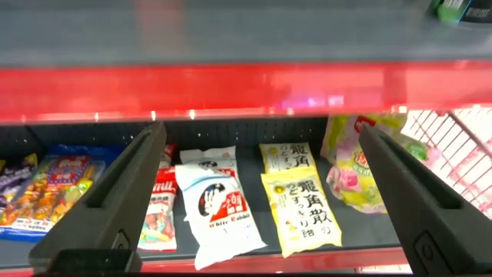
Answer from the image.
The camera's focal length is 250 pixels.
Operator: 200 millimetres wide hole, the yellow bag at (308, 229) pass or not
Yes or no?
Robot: yes
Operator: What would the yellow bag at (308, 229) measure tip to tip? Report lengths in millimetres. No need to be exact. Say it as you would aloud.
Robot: one hundred seventy-seven millimetres
